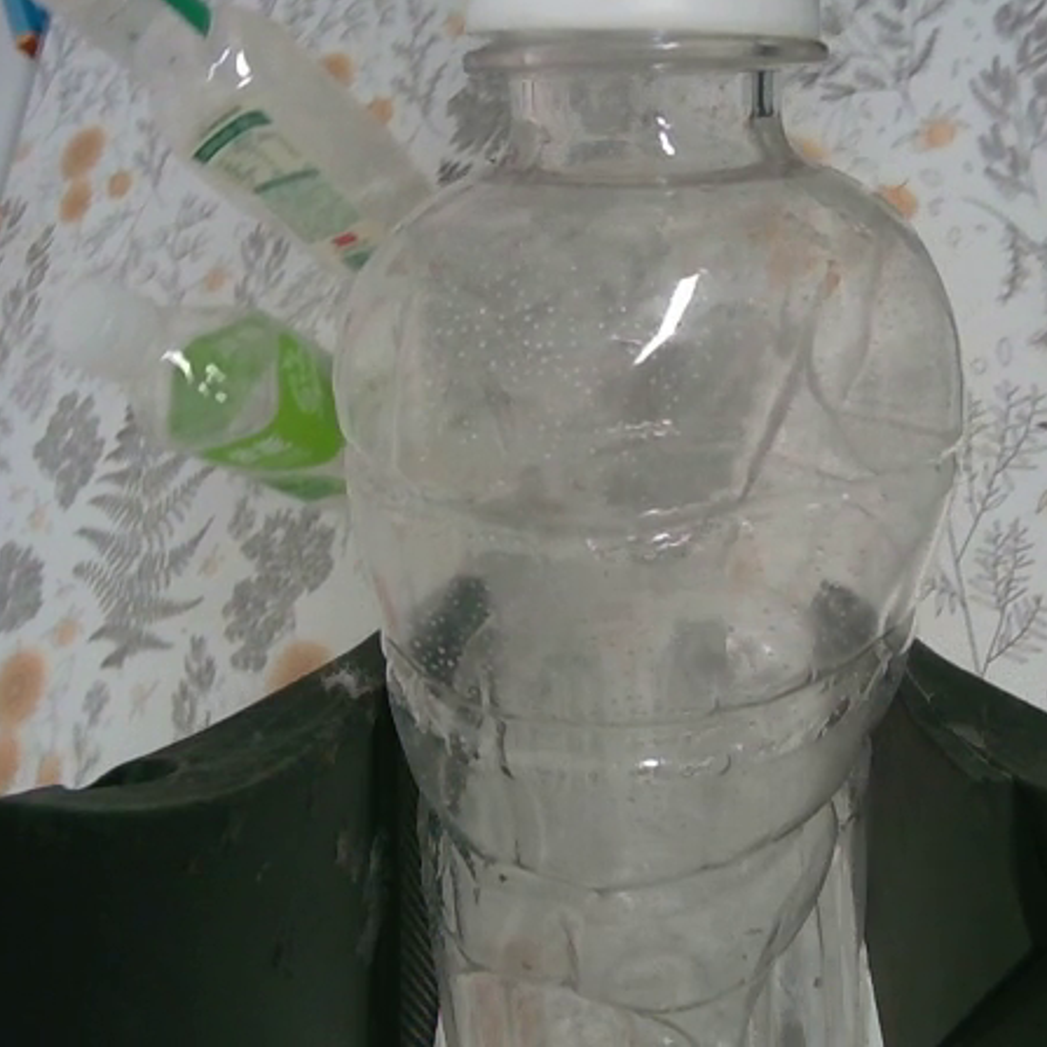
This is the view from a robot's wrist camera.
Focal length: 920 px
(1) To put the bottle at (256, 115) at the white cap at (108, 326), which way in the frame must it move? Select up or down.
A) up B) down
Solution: B
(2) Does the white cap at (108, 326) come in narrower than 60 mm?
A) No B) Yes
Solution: B
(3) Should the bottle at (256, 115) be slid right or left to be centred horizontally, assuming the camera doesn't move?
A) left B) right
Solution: B
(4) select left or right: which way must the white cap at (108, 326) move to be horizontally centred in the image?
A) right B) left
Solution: A
